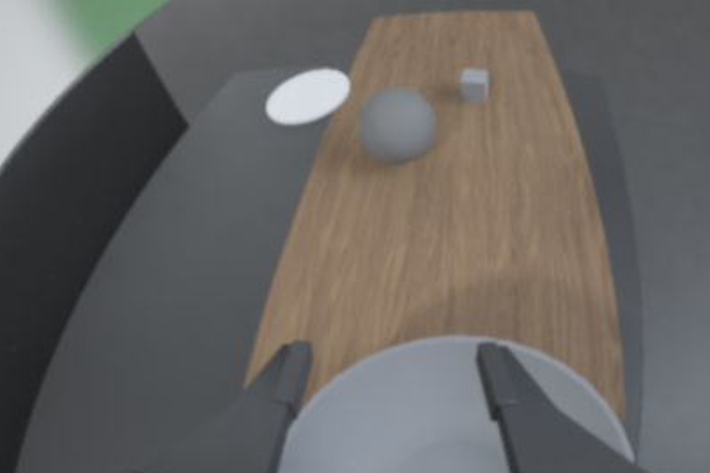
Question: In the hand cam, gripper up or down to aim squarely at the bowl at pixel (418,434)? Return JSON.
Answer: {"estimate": "down"}

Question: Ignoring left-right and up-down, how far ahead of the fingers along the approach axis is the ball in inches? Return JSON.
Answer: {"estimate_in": 8.1}

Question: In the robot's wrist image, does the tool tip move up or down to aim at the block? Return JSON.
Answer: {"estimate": "up"}

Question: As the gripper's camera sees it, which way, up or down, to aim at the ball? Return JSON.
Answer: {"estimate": "up"}

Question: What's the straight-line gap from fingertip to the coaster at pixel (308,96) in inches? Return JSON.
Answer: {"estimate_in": 14.9}

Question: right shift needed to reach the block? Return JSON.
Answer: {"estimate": true}

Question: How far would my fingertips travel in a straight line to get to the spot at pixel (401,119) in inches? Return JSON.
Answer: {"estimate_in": 8.3}

